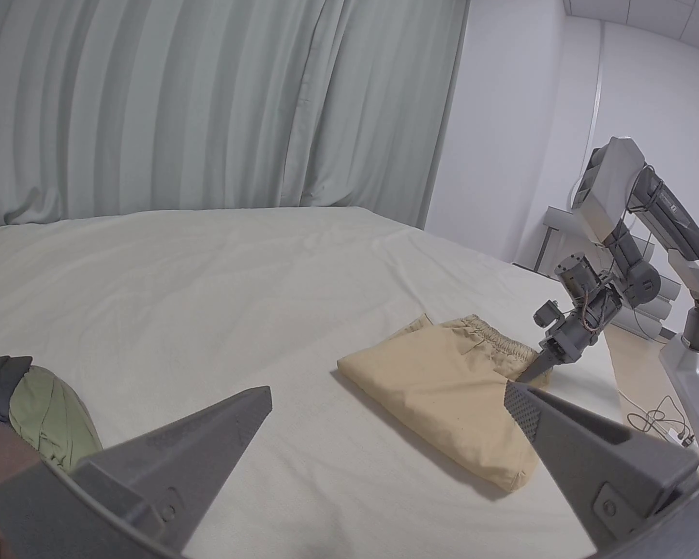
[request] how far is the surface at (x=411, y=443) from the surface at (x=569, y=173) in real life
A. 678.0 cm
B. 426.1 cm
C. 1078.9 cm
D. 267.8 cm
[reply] D
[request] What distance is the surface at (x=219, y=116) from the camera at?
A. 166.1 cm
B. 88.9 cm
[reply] B
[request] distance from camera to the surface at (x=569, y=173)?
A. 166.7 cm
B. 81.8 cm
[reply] A
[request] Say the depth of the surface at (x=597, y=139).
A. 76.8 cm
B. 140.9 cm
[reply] B
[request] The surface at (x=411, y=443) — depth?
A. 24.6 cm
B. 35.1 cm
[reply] A
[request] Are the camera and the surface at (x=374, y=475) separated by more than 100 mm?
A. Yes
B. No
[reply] A
